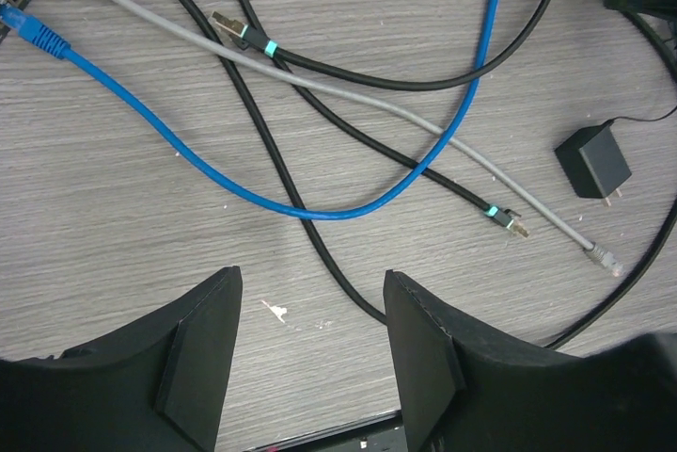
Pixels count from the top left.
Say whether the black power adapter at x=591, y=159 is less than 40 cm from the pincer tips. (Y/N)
Y

